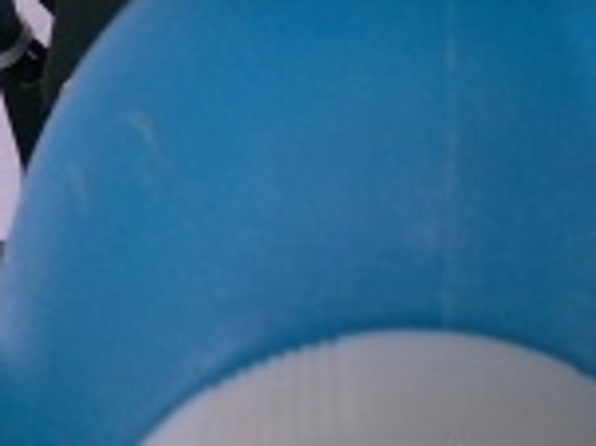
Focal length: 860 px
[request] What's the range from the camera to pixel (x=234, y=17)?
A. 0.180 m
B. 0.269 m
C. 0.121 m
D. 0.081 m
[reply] D
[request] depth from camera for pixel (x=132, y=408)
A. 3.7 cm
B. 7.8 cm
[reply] B
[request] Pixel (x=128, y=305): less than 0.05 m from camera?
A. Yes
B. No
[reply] B
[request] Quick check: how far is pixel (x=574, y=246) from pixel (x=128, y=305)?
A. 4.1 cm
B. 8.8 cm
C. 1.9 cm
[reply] A
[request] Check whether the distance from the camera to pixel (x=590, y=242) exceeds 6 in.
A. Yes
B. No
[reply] B
